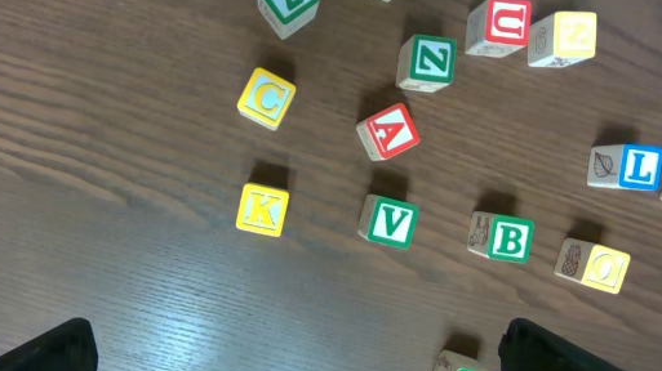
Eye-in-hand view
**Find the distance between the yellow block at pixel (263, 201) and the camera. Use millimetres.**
273 millimetres

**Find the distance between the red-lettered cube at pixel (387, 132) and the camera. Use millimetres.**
276 millimetres

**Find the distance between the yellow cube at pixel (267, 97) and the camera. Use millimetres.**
270 millimetres

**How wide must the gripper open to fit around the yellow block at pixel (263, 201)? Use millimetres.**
29 millimetres

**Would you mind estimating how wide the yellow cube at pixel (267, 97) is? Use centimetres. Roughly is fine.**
3 centimetres

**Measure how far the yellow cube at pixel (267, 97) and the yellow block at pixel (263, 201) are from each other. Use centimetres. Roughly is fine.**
7 centimetres

